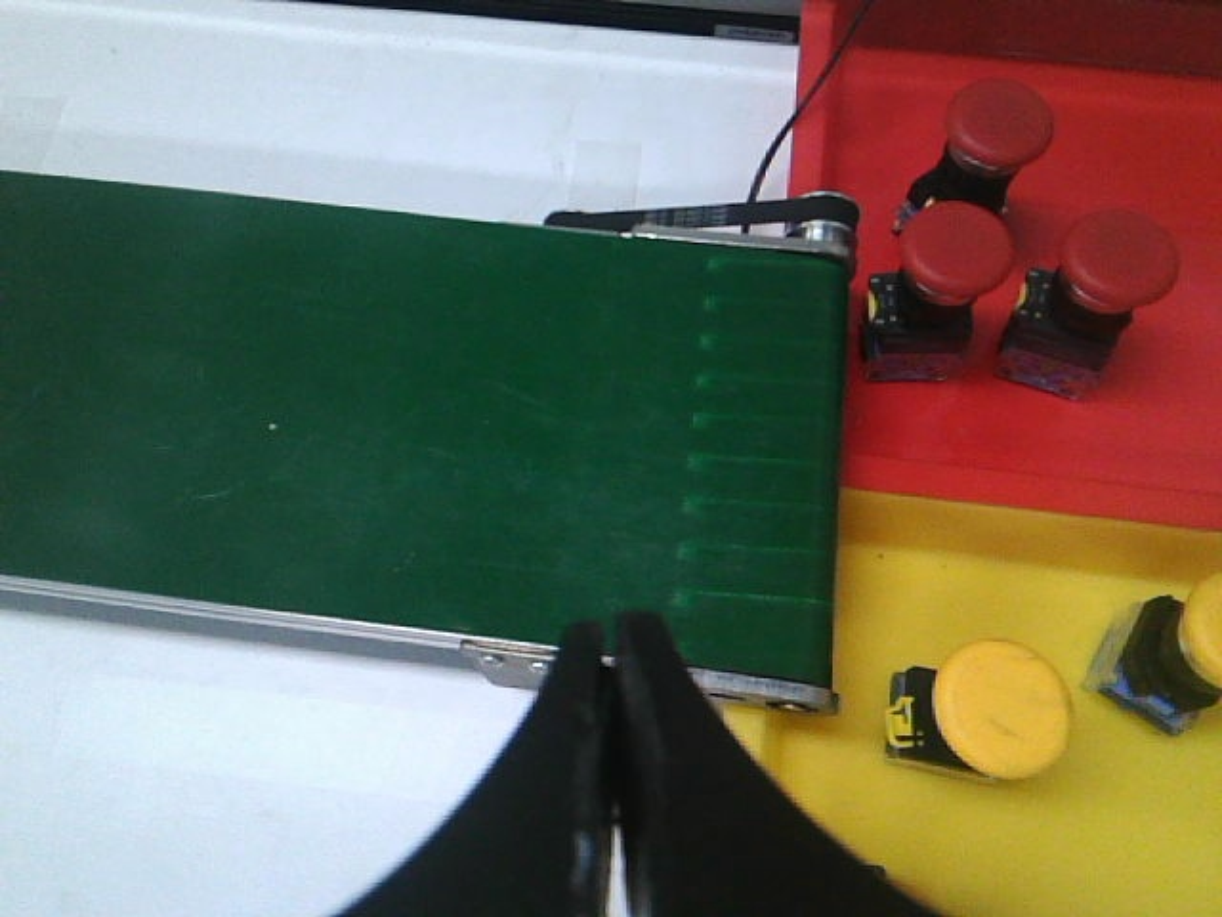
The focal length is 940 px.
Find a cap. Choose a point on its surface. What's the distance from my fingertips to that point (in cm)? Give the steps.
Where the fingertips would meet: at (628, 694), depth: about 11.7 cm
Cap: at (999, 696), depth: about 26.4 cm
Ahead = object depth - fingertip depth = 26.4 - 11.7 = 14.7 cm
Right of the fingertips: about 10.7 cm
Down from the fingertips: about 4.0 cm
Straight-line distance = sqrt(ahead^2 + right^2 + down^2) = sqrt(14.7^2 + 10.7^2 + 4.0^2) = 18.6 cm
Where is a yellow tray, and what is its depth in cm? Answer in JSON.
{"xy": [1114, 835], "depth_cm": 31.7}
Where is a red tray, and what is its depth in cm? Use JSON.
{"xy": [1135, 449], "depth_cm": 37.1}
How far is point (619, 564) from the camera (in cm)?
28.9
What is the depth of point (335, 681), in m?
0.348
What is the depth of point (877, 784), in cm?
32.6
